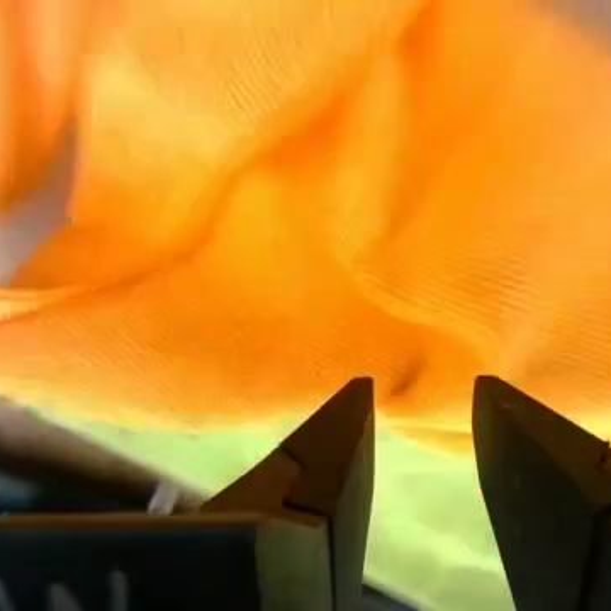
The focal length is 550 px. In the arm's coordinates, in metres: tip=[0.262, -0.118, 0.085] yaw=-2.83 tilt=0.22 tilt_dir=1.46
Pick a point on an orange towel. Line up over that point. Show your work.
Orange towel: at (409, 196)
Spot straight below the gripper: (421, 283)
Offset right in the picture ≈ -0.005 m
Offset up in the picture ≈ 0.021 m
Picture right, in the arm's axes = (cos(yaw), sin(yaw)) = (cos(-2.83), sin(-2.83)) = (-0.952, -0.307)
Picture up, in the arm's axes = (-sin(yaw), cos(yaw)) = (0.307, -0.952)
Move = offset right * picture right + offset up * picture up = -0.005 * (-0.952, -0.307) + 0.021 * (0.307, -0.952) = (0.011, -0.018) m
Goal = tip + move = (0.262, -0.118) + (0.011, -0.018) = (0.273, -0.136) m
Length of the move = sqrt(0.011^2 + (-0.018)^2) = 0.021 m
Lined up already (within 0.02 m)? 0.021 >= 0.02, so no
